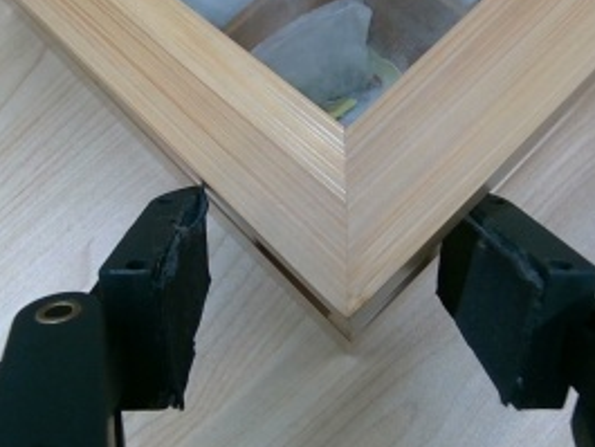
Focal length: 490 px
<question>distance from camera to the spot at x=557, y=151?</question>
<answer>7.4 in</answer>
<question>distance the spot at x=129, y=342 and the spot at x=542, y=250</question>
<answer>2.7 in</answer>
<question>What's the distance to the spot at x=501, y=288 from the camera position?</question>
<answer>3.3 in</answer>
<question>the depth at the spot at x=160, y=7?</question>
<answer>4.6 in</answer>
